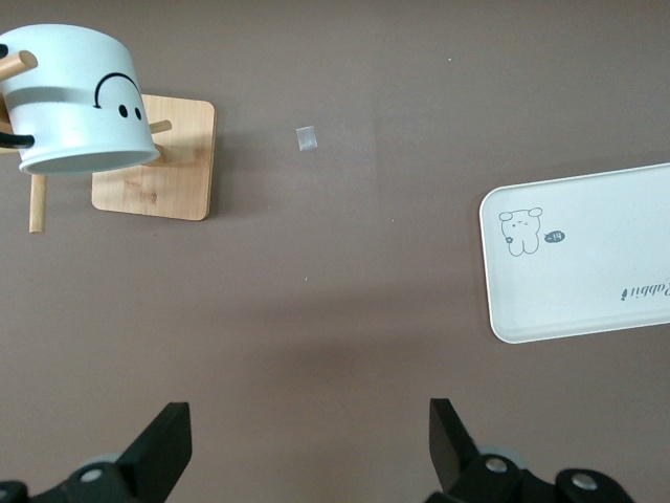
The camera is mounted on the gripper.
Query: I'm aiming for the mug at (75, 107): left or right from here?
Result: left
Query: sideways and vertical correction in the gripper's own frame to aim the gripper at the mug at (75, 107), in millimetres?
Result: left by 169 mm / up by 153 mm
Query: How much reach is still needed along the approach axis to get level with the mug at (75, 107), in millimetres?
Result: 123 mm
